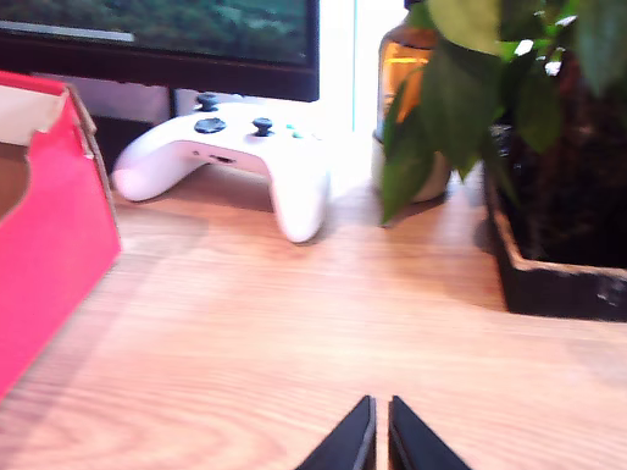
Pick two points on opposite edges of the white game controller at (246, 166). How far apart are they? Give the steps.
True size ≈ 14.0 cm
Edges: (138, 139), (328, 187)
Size in pixels = √((328 - 138)² + (187 - 139)²) = 196 px
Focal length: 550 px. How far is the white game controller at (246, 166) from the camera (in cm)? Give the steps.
Depth = focal length · true size / size in pixels = 550 · 14.0 / 196 = 39.3 cm
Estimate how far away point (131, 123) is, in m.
0.471
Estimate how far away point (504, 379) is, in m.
0.295
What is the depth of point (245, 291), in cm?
33.8
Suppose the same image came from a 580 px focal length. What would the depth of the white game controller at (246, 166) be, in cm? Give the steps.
Depth = focal length · true size / size in pixels = 580 · 14.0 / 196 = 41.4 cm
